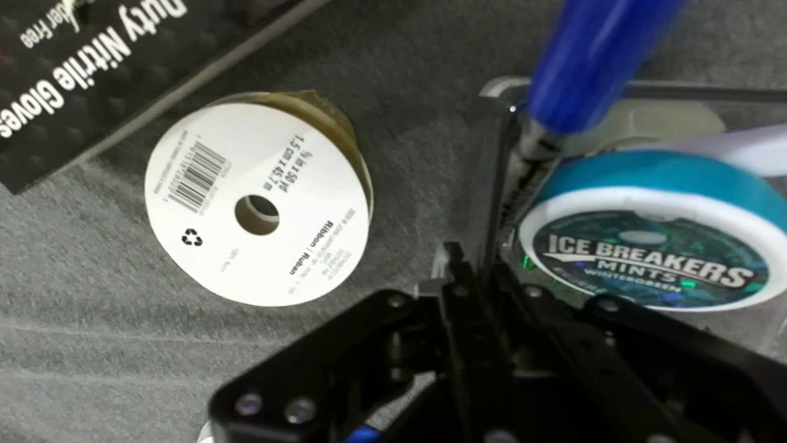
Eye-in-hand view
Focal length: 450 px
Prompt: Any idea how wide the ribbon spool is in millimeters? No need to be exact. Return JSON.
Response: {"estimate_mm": 105}

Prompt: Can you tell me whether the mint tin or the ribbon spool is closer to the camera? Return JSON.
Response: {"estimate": "mint tin"}

